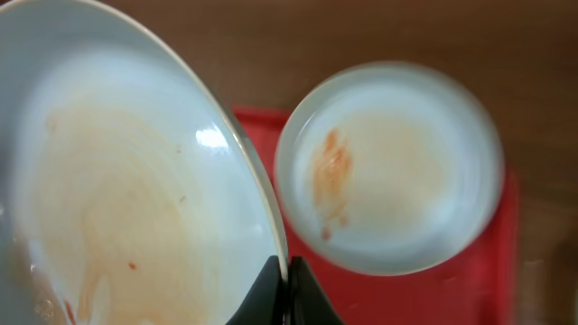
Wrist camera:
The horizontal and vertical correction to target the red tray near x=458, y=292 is 14.5 centimetres to the right and 13.2 centimetres down.
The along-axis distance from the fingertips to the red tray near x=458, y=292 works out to 10.6 centimetres.
